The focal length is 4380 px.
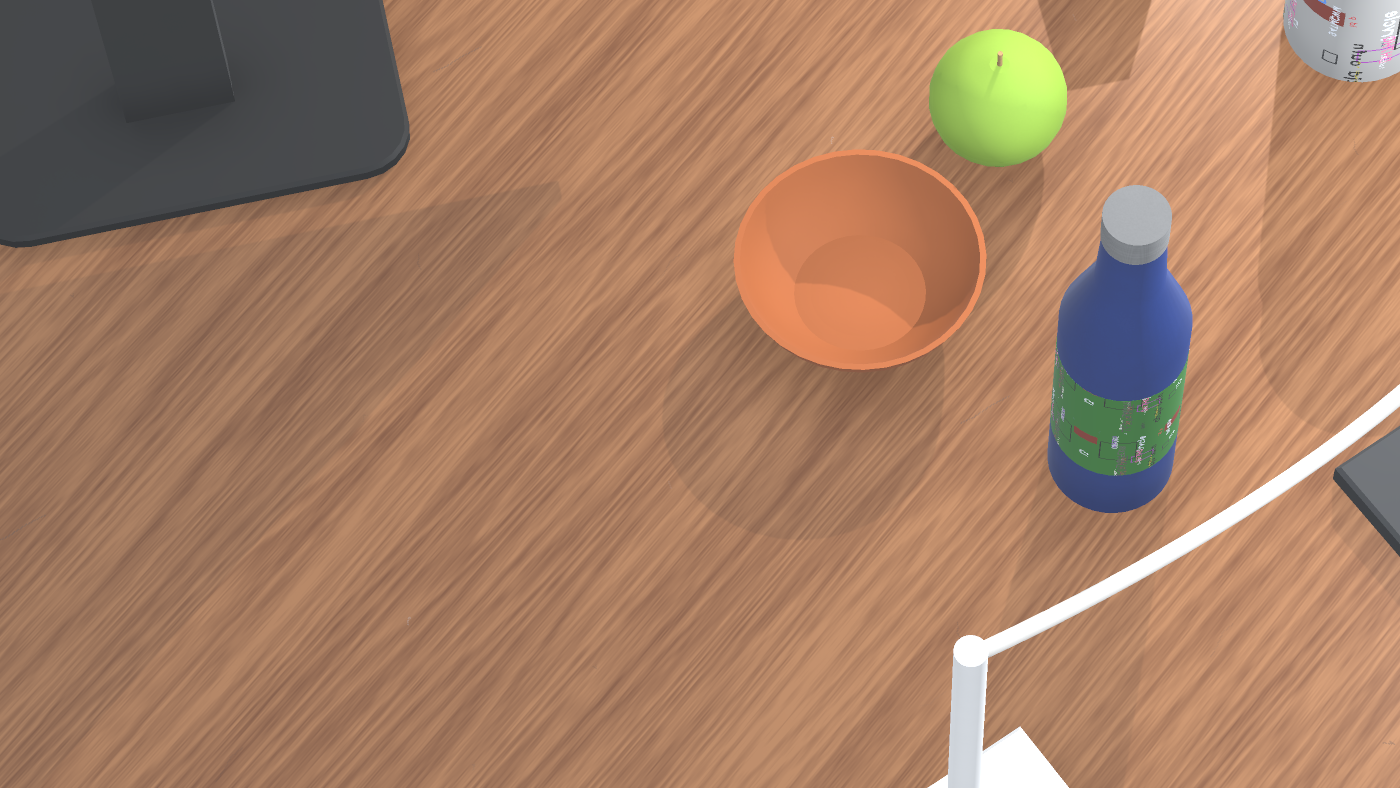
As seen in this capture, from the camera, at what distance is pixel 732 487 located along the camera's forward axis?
2089 millimetres

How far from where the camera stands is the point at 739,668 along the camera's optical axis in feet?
6.712

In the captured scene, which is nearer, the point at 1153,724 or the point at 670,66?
the point at 1153,724

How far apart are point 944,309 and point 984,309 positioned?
2.5cm

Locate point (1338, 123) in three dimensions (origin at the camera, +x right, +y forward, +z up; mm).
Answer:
(316, 2171, 134)

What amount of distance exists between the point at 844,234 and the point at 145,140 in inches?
13.82

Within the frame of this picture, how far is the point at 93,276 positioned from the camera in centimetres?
215.4

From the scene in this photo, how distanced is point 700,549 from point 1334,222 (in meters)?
0.355

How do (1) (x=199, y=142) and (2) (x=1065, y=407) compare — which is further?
(1) (x=199, y=142)

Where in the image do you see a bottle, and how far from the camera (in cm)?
(1120,362), 194.8 cm

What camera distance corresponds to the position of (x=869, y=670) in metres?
2.043

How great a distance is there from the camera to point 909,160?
212.5 centimetres

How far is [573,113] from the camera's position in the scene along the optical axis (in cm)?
218.8

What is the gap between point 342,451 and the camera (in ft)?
6.907

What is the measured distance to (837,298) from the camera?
213.0 cm

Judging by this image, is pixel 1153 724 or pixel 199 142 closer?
pixel 1153 724

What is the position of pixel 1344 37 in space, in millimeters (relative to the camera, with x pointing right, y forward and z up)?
(315, 2141, 174)

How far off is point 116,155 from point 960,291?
1.395 ft
